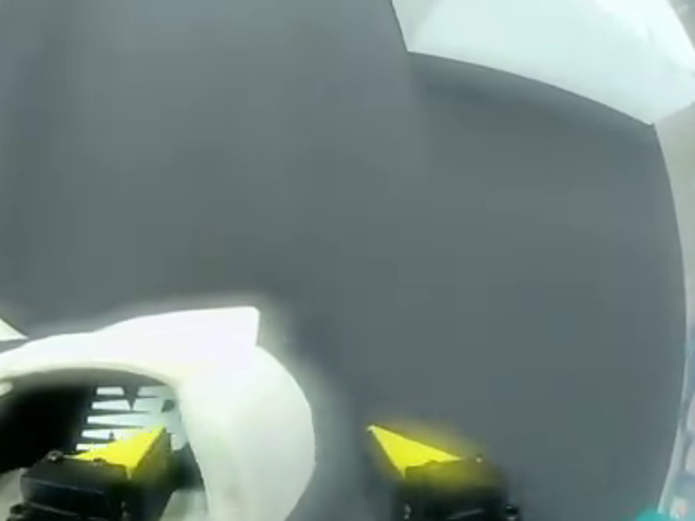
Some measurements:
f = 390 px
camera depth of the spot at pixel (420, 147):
8.5 in
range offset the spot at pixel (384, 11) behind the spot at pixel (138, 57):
1.7 in
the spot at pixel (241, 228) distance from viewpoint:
7.3 in
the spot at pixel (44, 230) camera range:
6.3 in
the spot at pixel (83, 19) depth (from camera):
7.1 in
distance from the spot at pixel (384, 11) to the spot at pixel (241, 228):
7.2 in
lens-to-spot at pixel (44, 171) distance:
6.5 in
